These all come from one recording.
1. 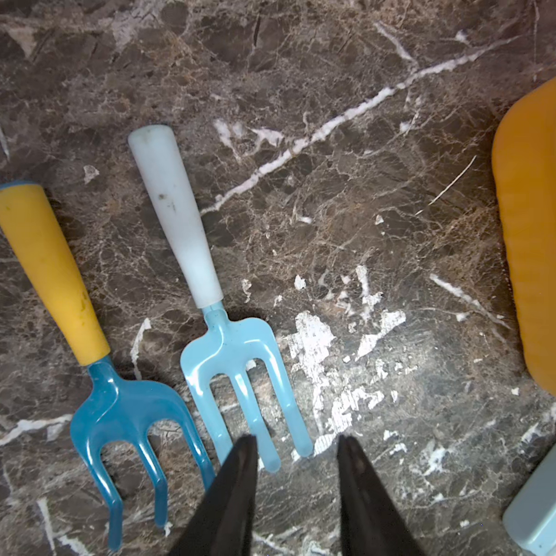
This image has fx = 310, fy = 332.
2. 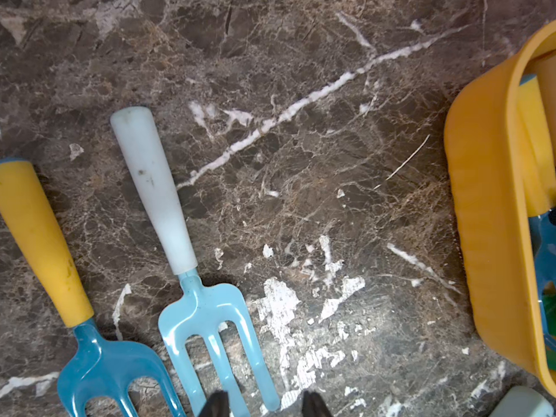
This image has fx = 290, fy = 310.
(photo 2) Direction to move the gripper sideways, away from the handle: right.
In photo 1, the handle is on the left.
